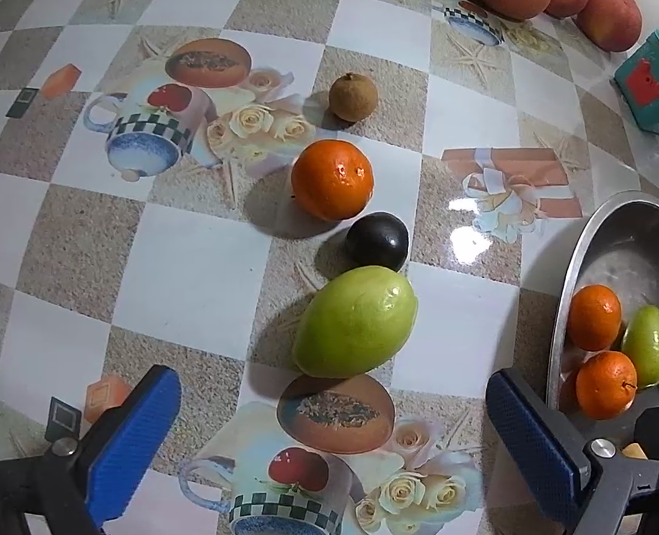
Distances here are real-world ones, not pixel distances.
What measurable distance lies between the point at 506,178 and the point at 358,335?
0.453 ft

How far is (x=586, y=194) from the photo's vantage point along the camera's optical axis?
204mm

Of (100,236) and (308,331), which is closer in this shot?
(308,331)

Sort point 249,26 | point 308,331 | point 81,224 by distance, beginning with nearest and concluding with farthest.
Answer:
point 308,331
point 81,224
point 249,26

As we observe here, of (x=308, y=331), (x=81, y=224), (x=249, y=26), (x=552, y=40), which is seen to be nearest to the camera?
(x=308, y=331)

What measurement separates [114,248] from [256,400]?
0.324 ft

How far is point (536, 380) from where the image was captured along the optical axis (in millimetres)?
173

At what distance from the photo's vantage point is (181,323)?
0.155 meters

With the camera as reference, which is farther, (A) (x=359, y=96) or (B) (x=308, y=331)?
(A) (x=359, y=96)

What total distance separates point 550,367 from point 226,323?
0.486 ft

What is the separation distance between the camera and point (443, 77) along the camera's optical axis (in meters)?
0.205

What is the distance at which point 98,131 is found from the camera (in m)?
0.167

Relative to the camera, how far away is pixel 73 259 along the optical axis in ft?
0.499

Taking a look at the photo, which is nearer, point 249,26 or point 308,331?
point 308,331

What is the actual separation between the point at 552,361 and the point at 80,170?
25.5 centimetres

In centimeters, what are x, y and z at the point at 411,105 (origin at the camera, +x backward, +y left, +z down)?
(-19.7, -4.8, -9.4)

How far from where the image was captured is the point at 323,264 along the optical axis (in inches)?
6.71

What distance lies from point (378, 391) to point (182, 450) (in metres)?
0.093

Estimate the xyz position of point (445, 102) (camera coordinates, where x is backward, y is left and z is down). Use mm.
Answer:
(-201, -71, -100)

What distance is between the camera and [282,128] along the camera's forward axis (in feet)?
0.594

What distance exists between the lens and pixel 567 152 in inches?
8.24

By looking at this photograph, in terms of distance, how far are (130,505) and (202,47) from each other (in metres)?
0.255

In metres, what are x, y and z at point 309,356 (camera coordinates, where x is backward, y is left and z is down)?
(-0.137, 0.007, 0.034)
